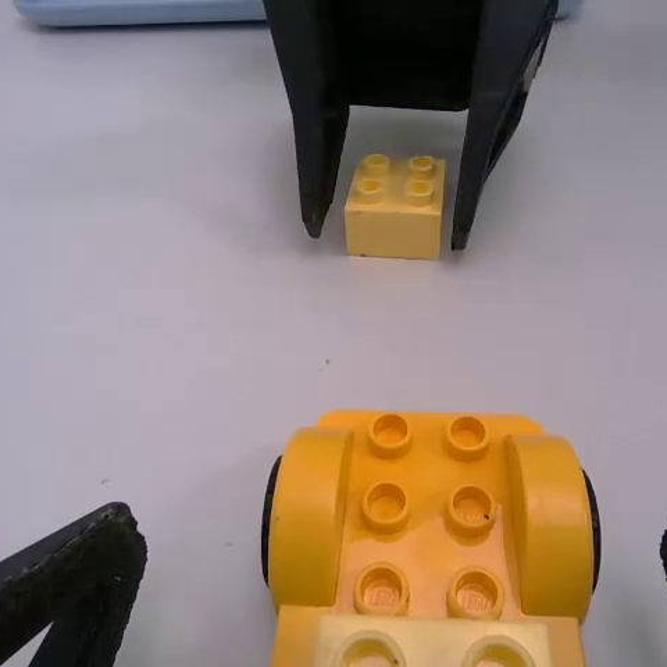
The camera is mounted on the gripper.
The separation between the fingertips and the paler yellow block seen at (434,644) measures 0.024 meters.
